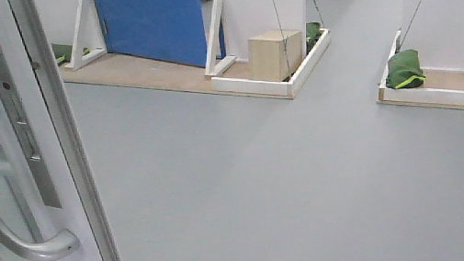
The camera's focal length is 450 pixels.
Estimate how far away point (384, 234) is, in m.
1.641
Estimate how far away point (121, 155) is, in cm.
215.8
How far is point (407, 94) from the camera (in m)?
2.515
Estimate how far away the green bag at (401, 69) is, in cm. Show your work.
Actual size: about 17.4 cm
Edge pixels: (389, 69), (421, 69)
Apparent size = 421 - 389 = 32 px
Depth = focal length * actual size / apparent size = 450 * 17.4 / 32 = 244.7 cm
